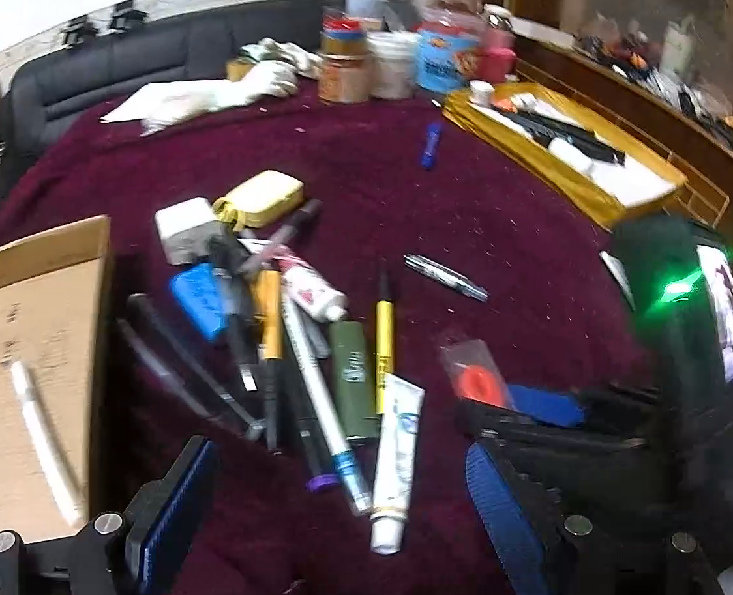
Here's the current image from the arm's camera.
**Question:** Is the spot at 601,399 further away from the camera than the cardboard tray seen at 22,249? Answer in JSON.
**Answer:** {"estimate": false}

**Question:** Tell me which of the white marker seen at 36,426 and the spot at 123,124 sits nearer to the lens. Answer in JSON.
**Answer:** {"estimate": "white marker seen at 36,426"}

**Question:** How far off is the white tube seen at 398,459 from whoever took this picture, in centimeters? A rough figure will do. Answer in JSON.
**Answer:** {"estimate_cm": 19}

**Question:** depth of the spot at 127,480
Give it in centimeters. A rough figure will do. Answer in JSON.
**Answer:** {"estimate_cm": 17}

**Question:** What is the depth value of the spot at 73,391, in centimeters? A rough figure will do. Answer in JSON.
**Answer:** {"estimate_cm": 20}

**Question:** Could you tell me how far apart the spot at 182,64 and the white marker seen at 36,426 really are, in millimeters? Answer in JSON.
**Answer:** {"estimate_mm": 1536}

